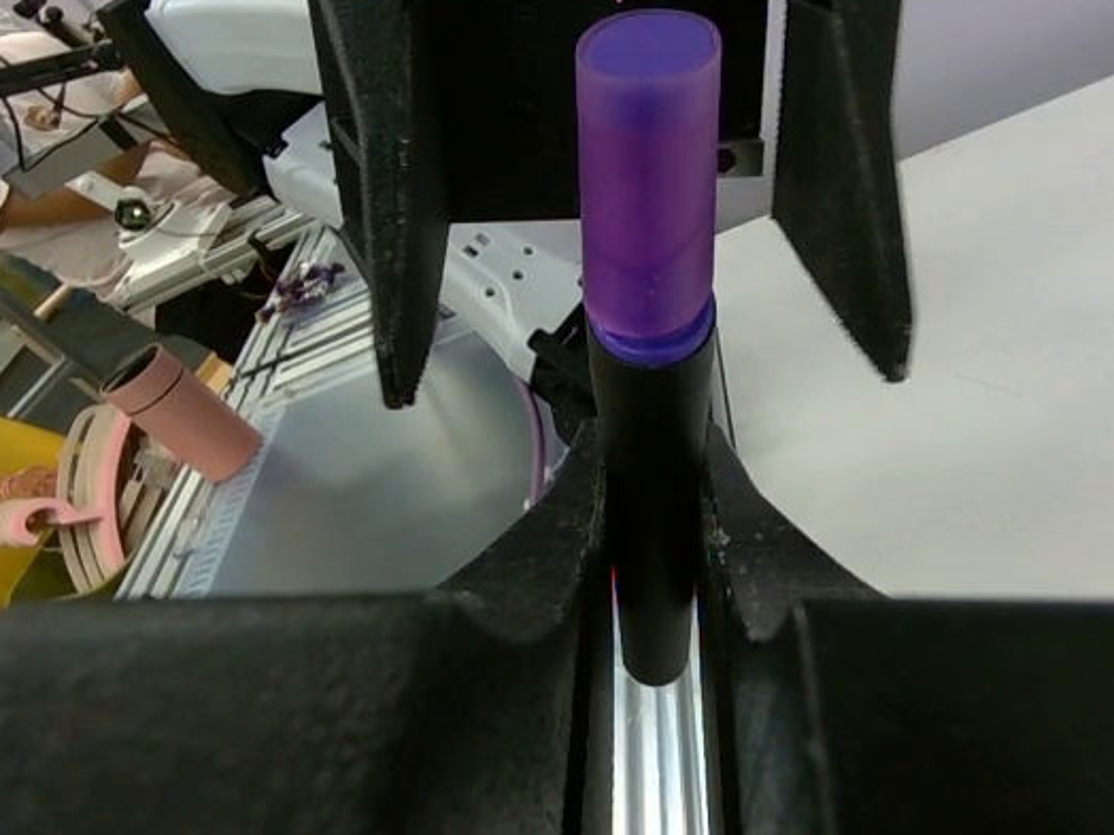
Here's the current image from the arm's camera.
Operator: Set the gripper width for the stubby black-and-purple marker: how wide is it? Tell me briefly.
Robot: About 1.5 centimetres.
